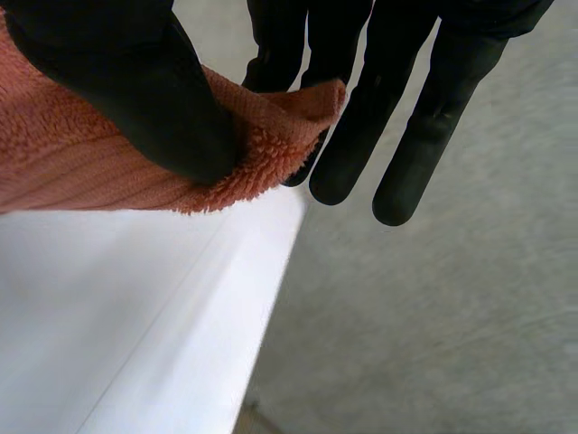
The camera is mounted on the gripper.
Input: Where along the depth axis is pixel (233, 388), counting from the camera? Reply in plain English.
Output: The depth of pixel (233, 388) is 37.9 cm.
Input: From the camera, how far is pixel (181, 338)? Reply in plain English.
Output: In camera coordinates, pixel (181, 338) has a depth of 36.1 cm.
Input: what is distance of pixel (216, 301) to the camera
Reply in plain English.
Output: Along the camera's viewing axis, pixel (216, 301) is 42.3 cm out.
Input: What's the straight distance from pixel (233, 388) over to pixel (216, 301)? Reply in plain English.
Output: Straight-line distance, pixel (233, 388) to pixel (216, 301): 9.7 cm.
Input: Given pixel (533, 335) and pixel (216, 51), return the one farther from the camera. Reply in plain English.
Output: As for pixel (533, 335) and pixel (216, 51), the farther away is pixel (533, 335).
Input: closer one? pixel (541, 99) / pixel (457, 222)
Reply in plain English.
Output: For pixel (541, 99) versus pixel (457, 222), closer to the camera is pixel (541, 99).
